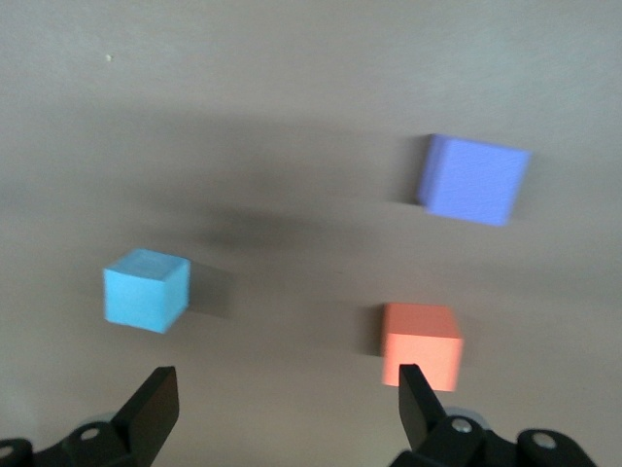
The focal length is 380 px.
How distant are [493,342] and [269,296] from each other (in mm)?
247

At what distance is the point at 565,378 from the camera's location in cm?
40.5

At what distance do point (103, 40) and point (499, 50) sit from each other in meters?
0.35

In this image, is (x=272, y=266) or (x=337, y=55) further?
(x=272, y=266)

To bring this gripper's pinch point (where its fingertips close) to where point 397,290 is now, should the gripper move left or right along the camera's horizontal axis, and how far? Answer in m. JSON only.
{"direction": "right", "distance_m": 0.099}

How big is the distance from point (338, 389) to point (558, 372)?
0.794 ft

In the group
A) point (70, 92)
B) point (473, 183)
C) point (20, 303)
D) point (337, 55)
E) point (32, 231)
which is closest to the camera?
point (473, 183)

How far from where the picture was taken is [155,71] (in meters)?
0.35

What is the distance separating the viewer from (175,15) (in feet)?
1.09

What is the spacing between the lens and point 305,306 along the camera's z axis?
415mm

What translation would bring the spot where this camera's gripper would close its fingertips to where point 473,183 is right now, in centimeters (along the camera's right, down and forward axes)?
(13.6, -10.0, 12.9)

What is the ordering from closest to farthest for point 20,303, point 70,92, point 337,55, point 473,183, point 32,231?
point 473,183 → point 337,55 → point 70,92 → point 32,231 → point 20,303

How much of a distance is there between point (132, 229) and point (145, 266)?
5.6 centimetres

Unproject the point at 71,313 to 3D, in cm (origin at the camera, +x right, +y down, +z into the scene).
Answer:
(-29.9, 9.7, 46.0)

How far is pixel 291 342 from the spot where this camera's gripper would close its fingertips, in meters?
0.28

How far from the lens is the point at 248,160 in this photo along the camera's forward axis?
14.48 inches

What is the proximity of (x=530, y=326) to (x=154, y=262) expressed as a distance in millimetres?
398

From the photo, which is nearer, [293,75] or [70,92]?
[293,75]

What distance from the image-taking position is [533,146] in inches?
13.05

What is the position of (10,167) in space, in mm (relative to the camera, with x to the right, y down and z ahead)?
(-326, -72, 401)

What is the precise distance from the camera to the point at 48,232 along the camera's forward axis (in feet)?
1.39

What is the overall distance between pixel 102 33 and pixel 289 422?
18.65 inches

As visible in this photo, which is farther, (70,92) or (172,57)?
(70,92)

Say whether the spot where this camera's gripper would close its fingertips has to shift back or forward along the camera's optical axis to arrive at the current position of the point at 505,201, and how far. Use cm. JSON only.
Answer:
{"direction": "forward", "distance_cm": 13.1}

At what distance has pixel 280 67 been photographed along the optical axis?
1.102ft

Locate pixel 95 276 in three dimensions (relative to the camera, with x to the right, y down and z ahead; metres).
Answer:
(-0.255, 0.049, 0.438)

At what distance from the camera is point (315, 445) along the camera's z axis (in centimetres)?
48.3
